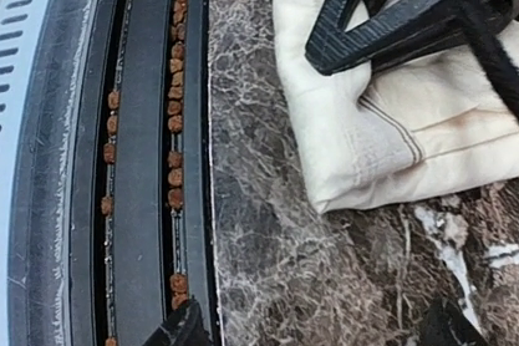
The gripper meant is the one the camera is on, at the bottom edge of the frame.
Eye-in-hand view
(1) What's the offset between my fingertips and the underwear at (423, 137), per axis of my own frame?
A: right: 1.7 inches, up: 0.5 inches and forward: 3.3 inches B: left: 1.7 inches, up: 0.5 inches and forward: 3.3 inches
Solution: A: right: 1.7 inches, up: 0.5 inches and forward: 3.3 inches
